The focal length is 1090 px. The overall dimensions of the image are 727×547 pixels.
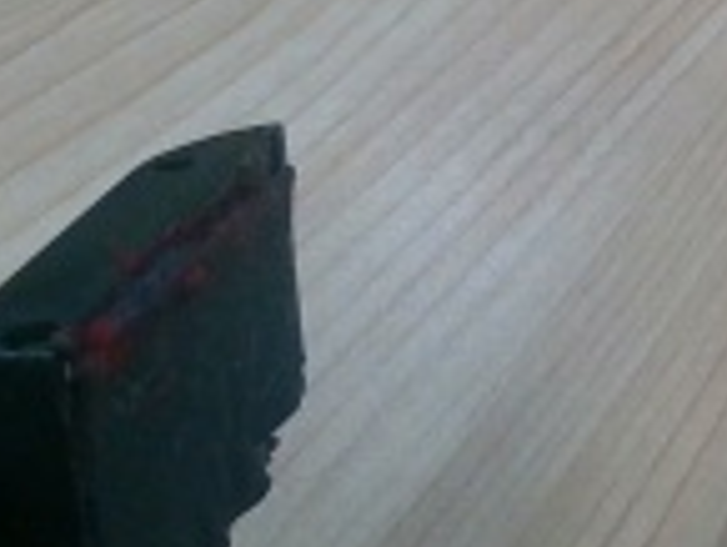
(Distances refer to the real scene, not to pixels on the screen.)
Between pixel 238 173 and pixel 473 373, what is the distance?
0.056 meters

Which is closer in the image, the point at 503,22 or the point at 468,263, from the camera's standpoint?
the point at 468,263

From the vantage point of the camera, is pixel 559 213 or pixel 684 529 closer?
pixel 684 529

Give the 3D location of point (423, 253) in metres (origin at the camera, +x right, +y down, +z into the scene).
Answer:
(0.008, -0.003, 0.146)

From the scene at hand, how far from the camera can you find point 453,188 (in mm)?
152

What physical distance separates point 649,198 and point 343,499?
2.32 inches

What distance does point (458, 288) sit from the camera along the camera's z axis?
0.466ft

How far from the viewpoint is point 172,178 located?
0.088m

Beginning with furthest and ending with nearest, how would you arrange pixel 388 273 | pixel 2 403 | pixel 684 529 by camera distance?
pixel 388 273, pixel 684 529, pixel 2 403

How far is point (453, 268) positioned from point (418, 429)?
0.076 ft

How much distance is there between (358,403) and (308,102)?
4.9 centimetres

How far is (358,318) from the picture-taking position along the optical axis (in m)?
0.140

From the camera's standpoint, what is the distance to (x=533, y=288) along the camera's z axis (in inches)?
5.57

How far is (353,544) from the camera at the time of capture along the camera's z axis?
4.87 inches

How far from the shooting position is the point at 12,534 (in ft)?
0.232

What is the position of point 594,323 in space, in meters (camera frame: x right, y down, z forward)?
(0.030, 0.007, 0.138)

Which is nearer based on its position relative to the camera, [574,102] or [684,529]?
[684,529]

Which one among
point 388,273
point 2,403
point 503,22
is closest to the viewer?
point 2,403

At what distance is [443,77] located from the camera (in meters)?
0.164

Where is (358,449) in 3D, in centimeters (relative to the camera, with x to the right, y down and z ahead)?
(0.0, 2.0, 13.0)

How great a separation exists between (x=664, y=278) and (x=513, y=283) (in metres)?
0.020

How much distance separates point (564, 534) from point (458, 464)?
1.4cm

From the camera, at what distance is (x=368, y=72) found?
0.165m
